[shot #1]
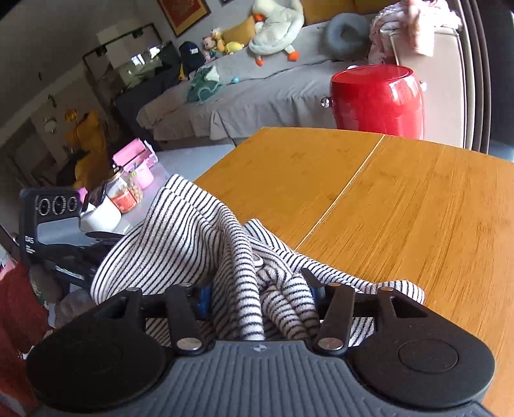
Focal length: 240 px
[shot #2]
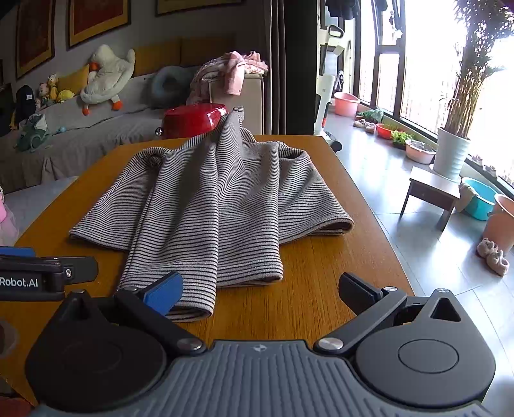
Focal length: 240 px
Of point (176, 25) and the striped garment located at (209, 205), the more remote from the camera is point (176, 25).
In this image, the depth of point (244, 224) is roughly 24.4 centimetres.
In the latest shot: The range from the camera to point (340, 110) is 325.0 centimetres.
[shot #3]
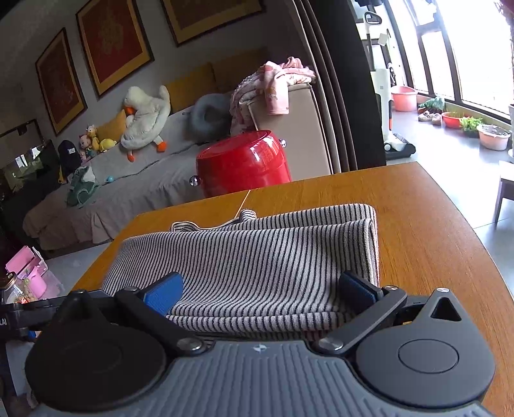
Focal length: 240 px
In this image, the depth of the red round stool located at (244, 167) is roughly 58.8 centimetres.
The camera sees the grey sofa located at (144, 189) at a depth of 108.1 centimetres.
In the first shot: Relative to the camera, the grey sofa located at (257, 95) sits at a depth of 114.9 centimetres.
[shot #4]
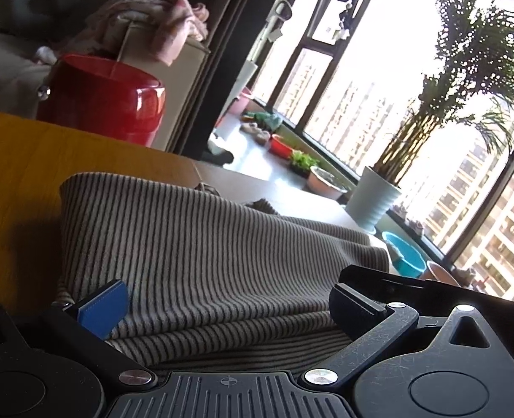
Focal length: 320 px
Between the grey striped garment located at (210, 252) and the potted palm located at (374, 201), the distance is 191.8 centimetres.
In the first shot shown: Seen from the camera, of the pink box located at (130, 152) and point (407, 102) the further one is the pink box located at (130, 152).
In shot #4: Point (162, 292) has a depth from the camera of 15.5 centimetres.
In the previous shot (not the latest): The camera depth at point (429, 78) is 223.3 centimetres.
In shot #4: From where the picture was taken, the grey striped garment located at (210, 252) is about 19.5 centimetres away.
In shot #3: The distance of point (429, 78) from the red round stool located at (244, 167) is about 338.4 centimetres.
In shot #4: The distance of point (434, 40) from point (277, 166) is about 166.3 centimetres.
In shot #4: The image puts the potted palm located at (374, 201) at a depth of 194.2 centimetres.
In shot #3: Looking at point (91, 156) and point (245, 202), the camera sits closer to point (245, 202).
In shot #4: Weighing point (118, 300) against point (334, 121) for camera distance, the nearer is point (118, 300).
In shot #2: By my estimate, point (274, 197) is 26.6 centimetres from the camera.
